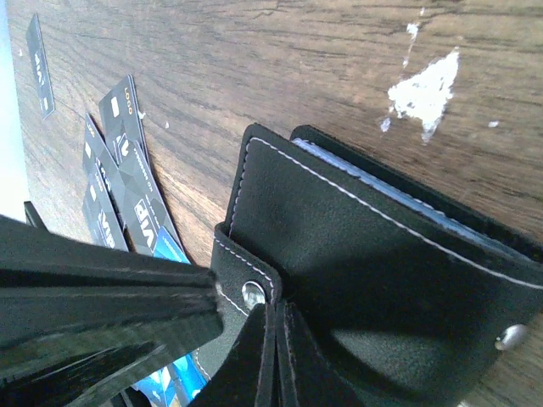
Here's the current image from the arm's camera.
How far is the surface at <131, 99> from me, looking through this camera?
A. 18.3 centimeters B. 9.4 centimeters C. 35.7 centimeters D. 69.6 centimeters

A

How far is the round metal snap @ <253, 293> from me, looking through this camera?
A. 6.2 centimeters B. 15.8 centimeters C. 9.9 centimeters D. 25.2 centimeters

C

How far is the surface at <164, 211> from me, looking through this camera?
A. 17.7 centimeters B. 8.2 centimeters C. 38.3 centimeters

A

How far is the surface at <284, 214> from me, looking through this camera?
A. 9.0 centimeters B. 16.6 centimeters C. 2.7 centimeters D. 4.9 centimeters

A

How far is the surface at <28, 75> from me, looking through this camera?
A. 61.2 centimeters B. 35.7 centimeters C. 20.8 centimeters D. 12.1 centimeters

B

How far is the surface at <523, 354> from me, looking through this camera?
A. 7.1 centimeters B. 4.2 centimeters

A

